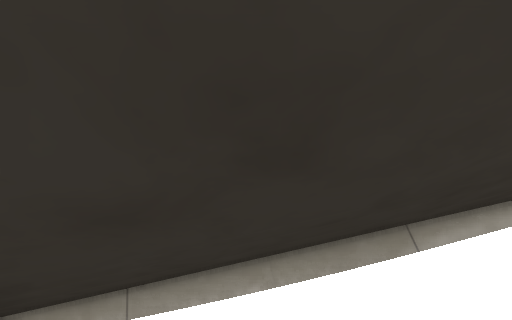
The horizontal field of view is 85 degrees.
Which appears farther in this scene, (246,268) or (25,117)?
(246,268)

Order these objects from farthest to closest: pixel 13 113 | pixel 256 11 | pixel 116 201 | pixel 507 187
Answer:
pixel 507 187
pixel 116 201
pixel 13 113
pixel 256 11

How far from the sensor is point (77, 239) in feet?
1.20

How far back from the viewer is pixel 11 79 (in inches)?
5.75

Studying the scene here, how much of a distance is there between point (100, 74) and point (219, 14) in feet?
0.24

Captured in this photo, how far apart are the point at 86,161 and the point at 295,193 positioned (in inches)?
9.99

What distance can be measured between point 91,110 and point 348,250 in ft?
2.47

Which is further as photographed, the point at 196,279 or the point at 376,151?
the point at 196,279

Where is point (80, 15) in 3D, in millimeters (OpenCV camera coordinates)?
(-79, -65, 126)

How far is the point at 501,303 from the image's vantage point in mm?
694

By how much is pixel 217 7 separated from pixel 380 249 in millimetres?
799

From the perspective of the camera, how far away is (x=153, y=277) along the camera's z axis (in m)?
0.70

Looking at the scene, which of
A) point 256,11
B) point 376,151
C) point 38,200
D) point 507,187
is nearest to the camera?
point 256,11

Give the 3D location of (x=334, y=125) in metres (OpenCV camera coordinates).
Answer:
(0.071, -0.031, 0.252)

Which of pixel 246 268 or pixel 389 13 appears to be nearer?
pixel 389 13

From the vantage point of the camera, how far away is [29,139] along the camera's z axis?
0.19 m

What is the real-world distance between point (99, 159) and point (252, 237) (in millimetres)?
384

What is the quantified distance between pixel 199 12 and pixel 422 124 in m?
0.25

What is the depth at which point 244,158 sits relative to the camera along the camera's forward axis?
0.887 ft

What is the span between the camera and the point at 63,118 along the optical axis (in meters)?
0.18

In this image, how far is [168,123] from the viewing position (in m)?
0.20

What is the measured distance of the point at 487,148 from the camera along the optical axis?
387mm

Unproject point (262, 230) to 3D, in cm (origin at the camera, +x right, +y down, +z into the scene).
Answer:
(1.2, 13.2, 52.3)
